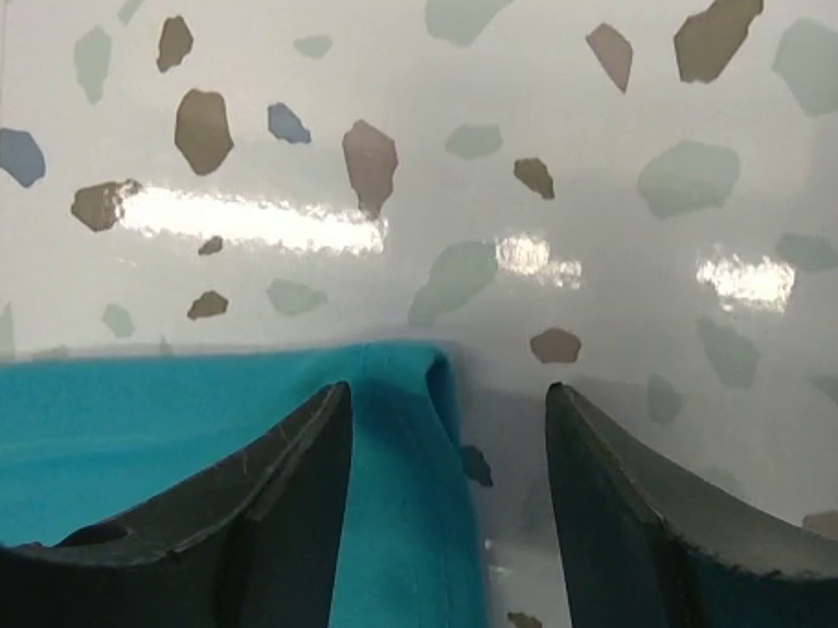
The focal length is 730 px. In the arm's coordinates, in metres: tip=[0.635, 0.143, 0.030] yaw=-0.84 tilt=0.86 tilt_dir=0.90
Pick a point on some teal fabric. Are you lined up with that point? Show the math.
Teal fabric: pixel (17, 452)
Going straight down, the gripper lands at: (452, 399)
Offset right in the picture ≈ -0.111 m
Offset up in the picture ≈ -0.016 m
Picture right, in the arm's axes = (cos(yaw), sin(yaw)) = (cos(-0.84), sin(-0.84)) = (0.667, -0.745)
Picture up, in the arm's axes = (-sin(yaw), cos(yaw)) = (0.745, 0.667)
Move = offset right · picture right + offset up · picture up = -0.111 · (0.667, -0.745) + (-0.016) · (0.745, 0.667) = (-0.086, 0.072) m
Target = tip + move = (0.635, 0.143) + (-0.086, 0.072) = (0.549, 0.215) m
Length of the move = √((-0.086)² + 0.072²) = 0.112 m
Lined up (within 0.02 m)? 0.112 ≥ 0.02, so no
